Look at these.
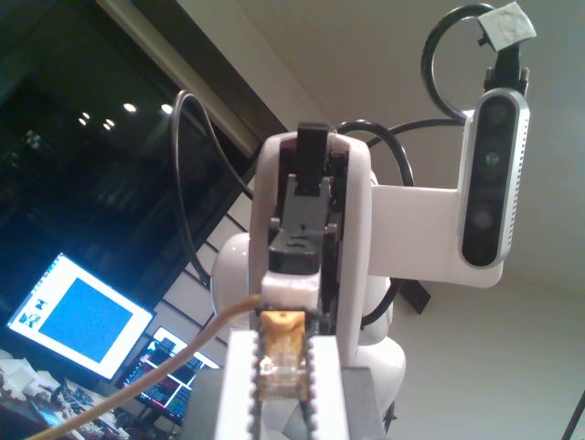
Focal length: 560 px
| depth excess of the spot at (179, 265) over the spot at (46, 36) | 42 centimeters |
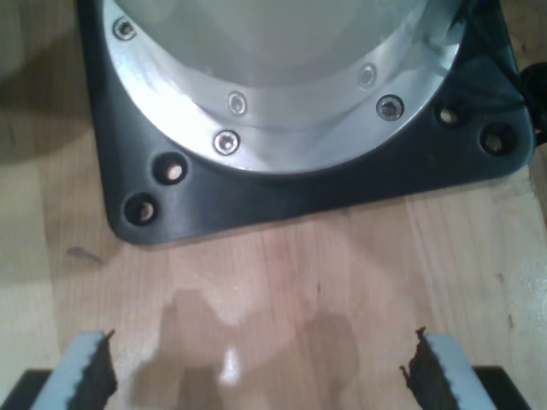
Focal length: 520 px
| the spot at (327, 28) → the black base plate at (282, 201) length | 7 centimeters |
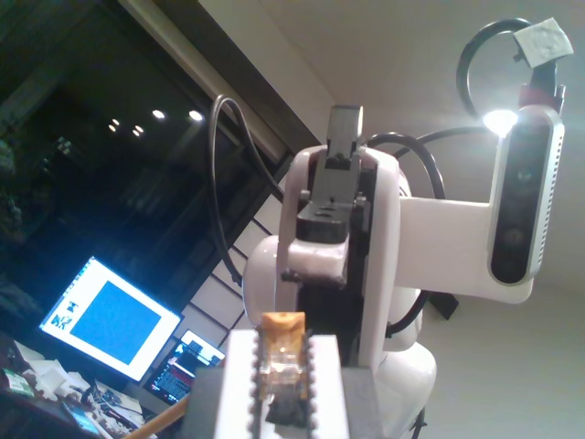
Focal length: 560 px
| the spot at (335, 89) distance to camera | 229 centimeters |
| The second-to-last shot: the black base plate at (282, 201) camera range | 18 centimeters |
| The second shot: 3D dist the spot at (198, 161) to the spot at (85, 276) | 6 centimeters |
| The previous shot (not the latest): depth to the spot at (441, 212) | 18 centimeters |
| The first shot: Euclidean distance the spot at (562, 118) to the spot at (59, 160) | 182 centimeters |
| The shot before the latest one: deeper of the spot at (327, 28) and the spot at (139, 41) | the spot at (139, 41) |
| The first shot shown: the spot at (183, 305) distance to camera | 247 centimeters |
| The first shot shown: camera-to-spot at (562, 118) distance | 175 centimeters |
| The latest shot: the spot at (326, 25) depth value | 197 centimeters |
